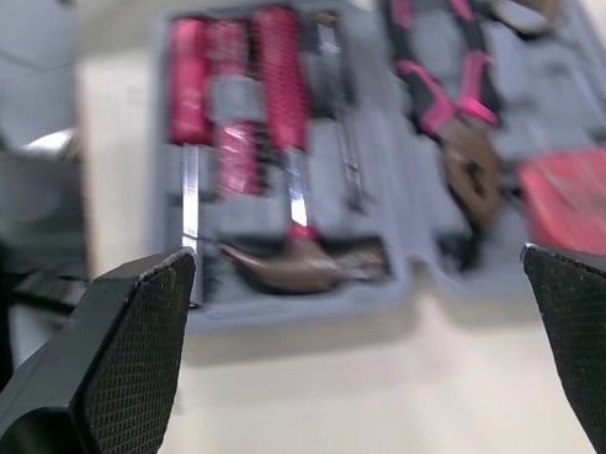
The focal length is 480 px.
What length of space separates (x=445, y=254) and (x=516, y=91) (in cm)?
10.7

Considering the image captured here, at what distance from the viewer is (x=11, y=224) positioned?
0.338 m

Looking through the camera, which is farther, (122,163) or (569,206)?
(122,163)

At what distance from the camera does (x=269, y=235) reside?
0.229m

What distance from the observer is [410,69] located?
0.852 ft

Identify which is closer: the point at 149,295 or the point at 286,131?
the point at 149,295

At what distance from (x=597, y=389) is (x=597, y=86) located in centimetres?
22.6

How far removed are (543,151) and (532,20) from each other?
0.096 m

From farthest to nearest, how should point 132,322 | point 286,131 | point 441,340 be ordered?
point 286,131
point 441,340
point 132,322

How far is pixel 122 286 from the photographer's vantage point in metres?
0.074

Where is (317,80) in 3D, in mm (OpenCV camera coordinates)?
(8, -83, 271)

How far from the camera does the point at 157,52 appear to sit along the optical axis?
0.941 ft

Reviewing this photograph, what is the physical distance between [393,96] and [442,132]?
0.035 meters

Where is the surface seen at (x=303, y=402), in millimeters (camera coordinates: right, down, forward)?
(0, 75, 206)

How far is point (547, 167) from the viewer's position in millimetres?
225

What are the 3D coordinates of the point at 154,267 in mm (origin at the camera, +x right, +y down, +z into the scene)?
(-26, 7, 84)

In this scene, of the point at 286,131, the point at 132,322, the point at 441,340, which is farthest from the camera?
the point at 286,131

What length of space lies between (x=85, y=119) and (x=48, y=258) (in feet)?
0.425

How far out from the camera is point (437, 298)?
0.714 ft

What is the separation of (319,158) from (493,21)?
13.8 centimetres

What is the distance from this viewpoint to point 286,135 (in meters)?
0.251

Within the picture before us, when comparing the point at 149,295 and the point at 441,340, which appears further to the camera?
the point at 441,340

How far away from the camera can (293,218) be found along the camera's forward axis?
0.763 feet
